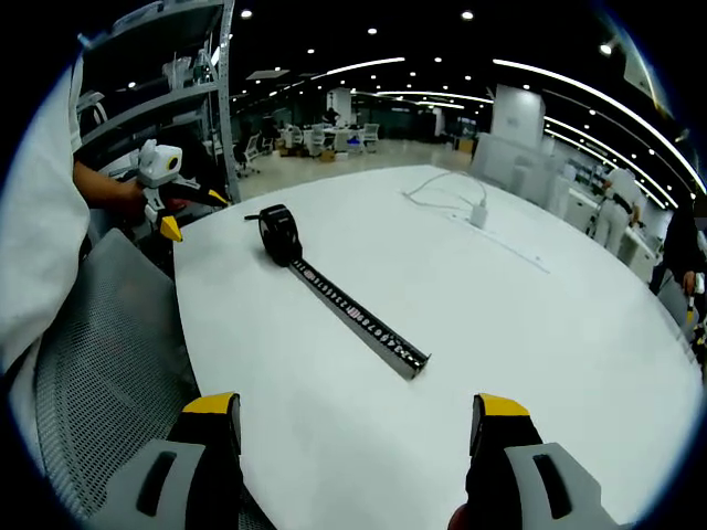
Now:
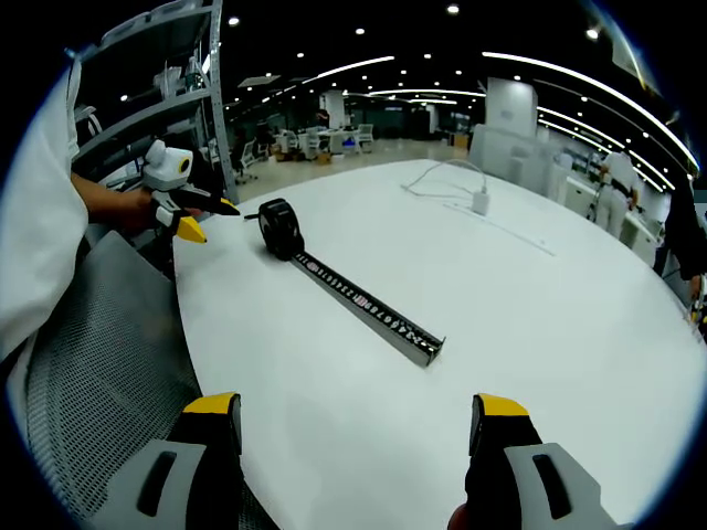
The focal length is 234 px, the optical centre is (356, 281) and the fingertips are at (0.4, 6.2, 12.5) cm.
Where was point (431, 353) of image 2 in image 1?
[416, 368]
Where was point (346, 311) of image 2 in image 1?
[339, 321]
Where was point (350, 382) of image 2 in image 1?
[340, 390]
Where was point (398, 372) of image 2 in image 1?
[385, 383]
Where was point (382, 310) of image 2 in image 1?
[373, 323]
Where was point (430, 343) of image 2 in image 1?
[416, 358]
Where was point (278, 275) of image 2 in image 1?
[275, 280]
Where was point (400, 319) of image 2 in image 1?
[390, 333]
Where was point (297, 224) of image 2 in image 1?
[296, 231]
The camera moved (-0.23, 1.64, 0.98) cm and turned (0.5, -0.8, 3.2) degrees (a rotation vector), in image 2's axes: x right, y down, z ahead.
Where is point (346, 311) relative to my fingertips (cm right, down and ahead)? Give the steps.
Same point in image 1: (339, 321)
Lens distortion: small
Corrected for the turn = (339, 321) rotated by (-0.5, 0.8, -3.2) degrees = (345, 324)
Parallax in y = 324 − 311 = 13 px
Pixels from centre = 324 − 281 = 43 px
Depth = (focal length × move down − pixels from centre × move ahead) / parallax = (234 × 1.64 − 43 × 0.98) / 13 = (383.76 − 42.14) / 13 = 341.62 / 13 = 26.3 cm
Right of the camera = (x − centre x) × depth / focal length = (346 − 356) × 26.3 / 234 = -1.1 cm
Down from the camera = (y − centre y) × depth / focal length = (311 − 281) × 26.3 / 234 = 3.4 cm
From the fingertips = (right, down, depth) − fingertips = (-1.1, 3.4, 26.3) − (0.4, 6.2, 12.5) = (-1.5, -2.8, 13.8) cm
Between the fingers? no
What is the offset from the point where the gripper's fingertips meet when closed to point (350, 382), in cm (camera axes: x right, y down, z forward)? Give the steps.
Same point in image 1: (340, 390)
Lens distortion: too large to triangulate
Depth ≈ 19.4 cm
Right of the camera ≈ -0.5 cm
Down from the camera ≈ 9.0 cm
From the fingertips = (right, down, depth) − fingertips = (-0.5, 9.0, 19.4) − (0.4, 6.2, 12.5) = (-0.9, 2.8, 6.9) cm
Between the fingers? no
